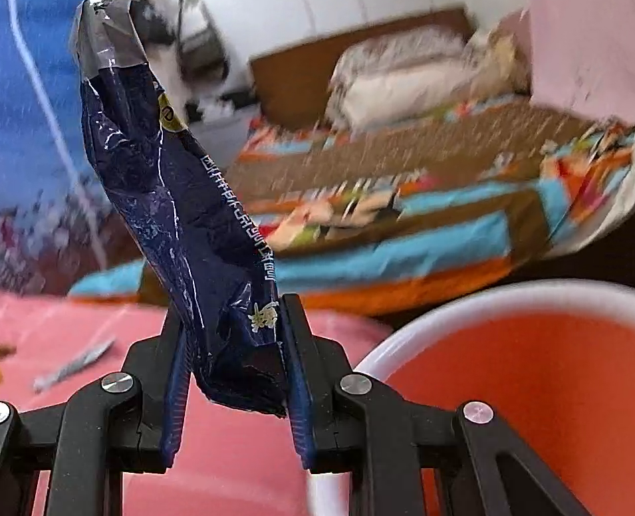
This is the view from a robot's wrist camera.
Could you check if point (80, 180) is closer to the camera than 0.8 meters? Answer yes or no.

no

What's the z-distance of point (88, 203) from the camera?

about 1.25 meters

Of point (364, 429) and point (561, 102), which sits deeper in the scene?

point (561, 102)

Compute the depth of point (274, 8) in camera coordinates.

about 2.23 meters

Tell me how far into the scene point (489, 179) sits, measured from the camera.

about 0.80 meters

